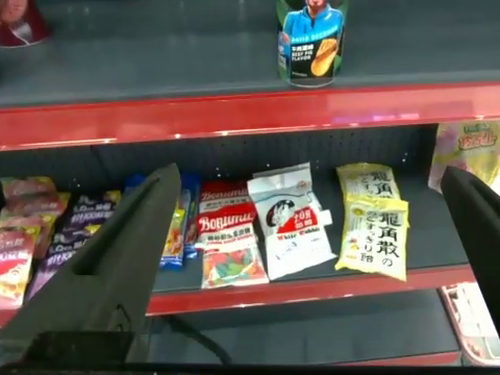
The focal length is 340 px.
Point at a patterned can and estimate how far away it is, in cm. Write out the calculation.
Position in the image: (310, 29)
Edge pixels: (278, 43), (342, 43)
Apparent size = 342 - 278 = 64 px
Real size ~ 6.0 cm
Distance from the camera = focal length * real size / apparent size = 340 * 6.0 / 64 = 31.9 cm
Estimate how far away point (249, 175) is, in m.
0.825
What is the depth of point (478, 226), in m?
0.100
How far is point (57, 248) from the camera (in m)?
0.692
